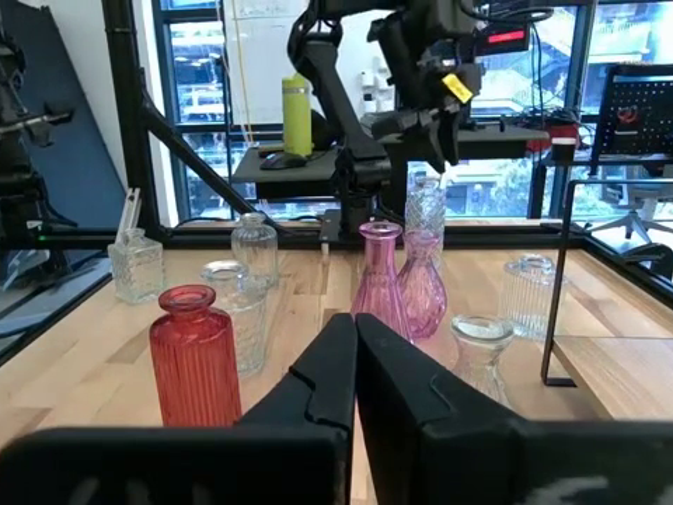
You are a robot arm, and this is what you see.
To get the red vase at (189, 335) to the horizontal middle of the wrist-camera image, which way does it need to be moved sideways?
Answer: right
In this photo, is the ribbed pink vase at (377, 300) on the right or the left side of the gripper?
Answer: right
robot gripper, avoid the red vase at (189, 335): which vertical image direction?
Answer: up
